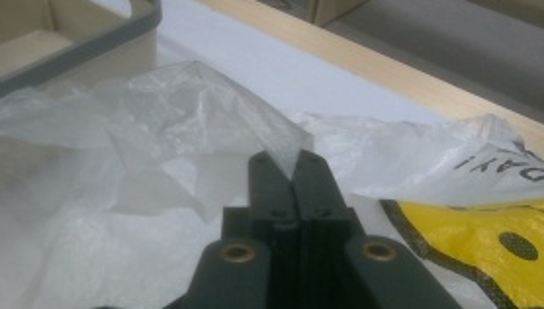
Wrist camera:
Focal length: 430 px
Along the camera's viewing axis, point <241, 73> is 43.7 centimeters out.
The photo places point <227, 251> at a depth of 7.1 centimeters.
By my estimate, point <521, 108> is 170.5 centimeters from the camera.
The z-distance from the camera to point <45, 42> is 43.4 centimeters.
Straight-line distance, point <45, 42> to point <241, 73>: 21.0 centimeters.
Point <396, 294> sits 6.0 centimeters from the camera.
